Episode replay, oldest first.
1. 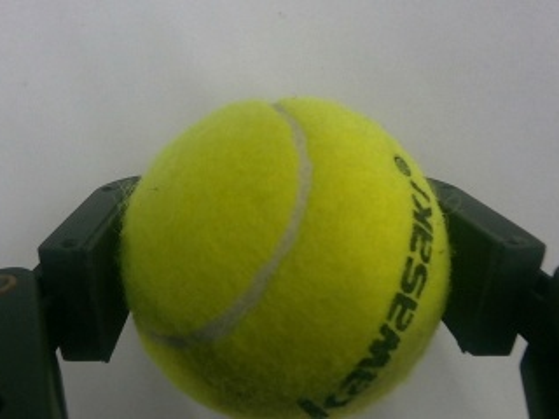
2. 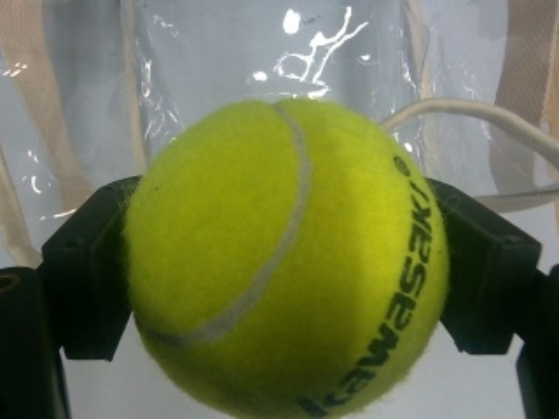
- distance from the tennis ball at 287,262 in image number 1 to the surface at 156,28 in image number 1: 9 centimetres
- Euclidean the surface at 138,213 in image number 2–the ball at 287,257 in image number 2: 3 centimetres
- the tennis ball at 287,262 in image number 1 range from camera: 6 centimetres
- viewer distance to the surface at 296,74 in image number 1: 12 centimetres
